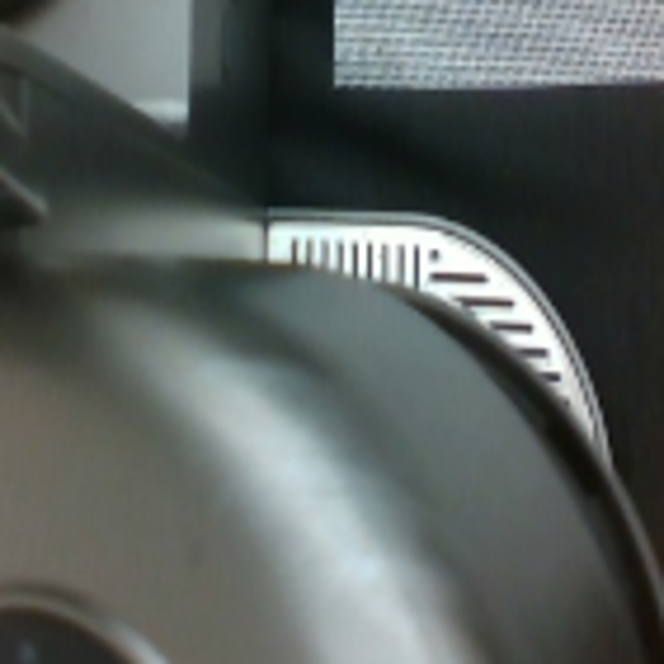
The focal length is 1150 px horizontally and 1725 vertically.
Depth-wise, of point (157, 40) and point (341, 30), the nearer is point (157, 40).
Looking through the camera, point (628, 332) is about 17.2 in away.
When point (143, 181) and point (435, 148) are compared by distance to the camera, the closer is point (143, 181).
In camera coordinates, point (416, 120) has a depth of 17.6 in.
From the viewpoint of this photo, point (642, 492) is 17.1 in away.
